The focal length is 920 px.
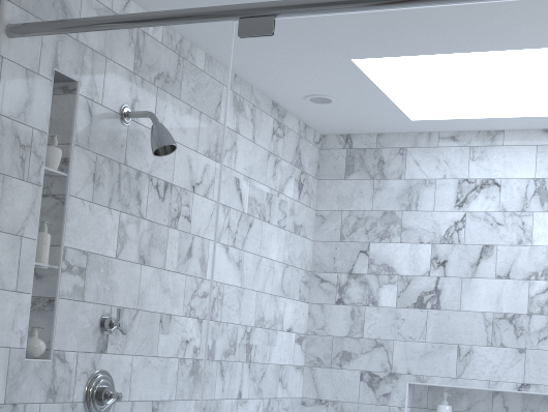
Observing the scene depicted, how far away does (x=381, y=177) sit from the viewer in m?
7.16

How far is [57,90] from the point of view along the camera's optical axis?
6.60 metres

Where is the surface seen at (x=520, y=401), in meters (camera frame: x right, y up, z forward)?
(1.63, -1.29, 5.94)

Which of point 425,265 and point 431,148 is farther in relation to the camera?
point 431,148

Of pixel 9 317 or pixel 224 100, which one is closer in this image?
pixel 9 317

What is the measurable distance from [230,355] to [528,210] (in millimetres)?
2454

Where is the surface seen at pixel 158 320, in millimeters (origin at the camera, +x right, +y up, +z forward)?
(-722, -717, 5734)

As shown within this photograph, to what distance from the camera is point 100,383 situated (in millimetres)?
5303

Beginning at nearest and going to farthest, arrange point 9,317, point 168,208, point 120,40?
point 9,317, point 168,208, point 120,40

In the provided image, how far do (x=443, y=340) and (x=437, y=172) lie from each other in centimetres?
143

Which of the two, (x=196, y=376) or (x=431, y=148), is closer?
(x=196, y=376)

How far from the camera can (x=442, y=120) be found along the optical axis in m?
7.10

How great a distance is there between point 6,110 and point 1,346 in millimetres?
1776

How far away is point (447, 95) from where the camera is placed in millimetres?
7188

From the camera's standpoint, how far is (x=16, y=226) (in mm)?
5862

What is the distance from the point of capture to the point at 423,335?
20.6 feet

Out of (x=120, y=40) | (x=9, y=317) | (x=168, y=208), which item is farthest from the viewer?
(x=120, y=40)

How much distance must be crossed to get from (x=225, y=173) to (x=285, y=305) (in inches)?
41.2

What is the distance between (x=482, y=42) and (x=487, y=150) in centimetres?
91

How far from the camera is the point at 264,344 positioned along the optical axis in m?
6.19

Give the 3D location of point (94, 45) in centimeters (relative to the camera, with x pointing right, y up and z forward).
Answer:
(-128, 115, 675)

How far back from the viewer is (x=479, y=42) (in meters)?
6.48

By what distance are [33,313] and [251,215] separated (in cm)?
175
